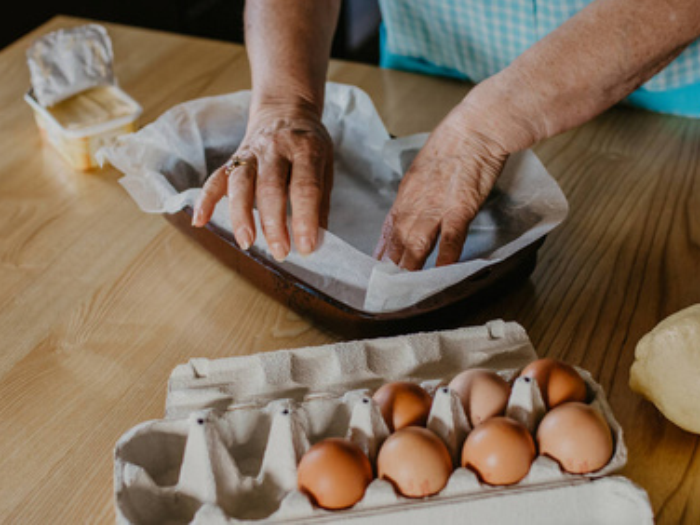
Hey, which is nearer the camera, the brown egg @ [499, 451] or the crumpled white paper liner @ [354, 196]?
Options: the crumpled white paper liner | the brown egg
the brown egg

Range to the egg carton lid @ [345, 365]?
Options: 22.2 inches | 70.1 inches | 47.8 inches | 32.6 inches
32.6 inches

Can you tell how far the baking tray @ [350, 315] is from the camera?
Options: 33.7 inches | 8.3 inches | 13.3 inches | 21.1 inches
33.7 inches

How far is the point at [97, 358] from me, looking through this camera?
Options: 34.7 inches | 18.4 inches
34.7 inches

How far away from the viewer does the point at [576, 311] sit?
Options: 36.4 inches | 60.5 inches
36.4 inches

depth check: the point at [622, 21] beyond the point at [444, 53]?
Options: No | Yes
No

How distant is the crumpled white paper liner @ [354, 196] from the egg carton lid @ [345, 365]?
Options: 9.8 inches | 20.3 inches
9.8 inches

